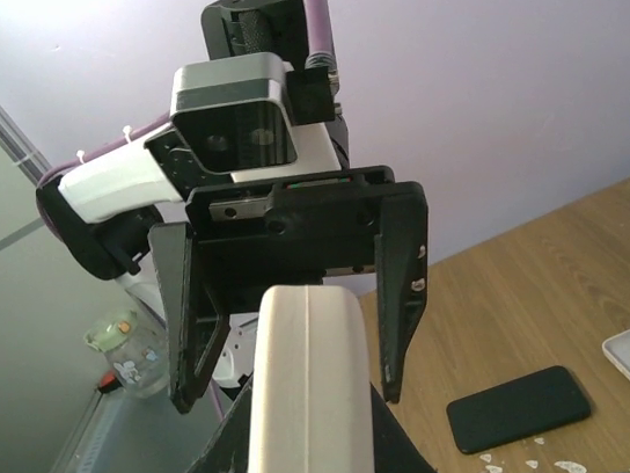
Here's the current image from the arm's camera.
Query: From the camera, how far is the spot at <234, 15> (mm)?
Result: The depth is 235 mm.
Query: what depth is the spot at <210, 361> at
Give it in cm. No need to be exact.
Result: About 20 cm from the camera.
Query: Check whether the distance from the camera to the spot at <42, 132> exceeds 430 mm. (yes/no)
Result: Yes.
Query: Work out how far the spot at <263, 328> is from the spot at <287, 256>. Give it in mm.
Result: 155 mm or so.
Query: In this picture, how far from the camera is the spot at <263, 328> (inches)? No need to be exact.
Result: Depth: 3 in.
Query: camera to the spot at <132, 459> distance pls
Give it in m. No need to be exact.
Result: Approximately 0.87 m.
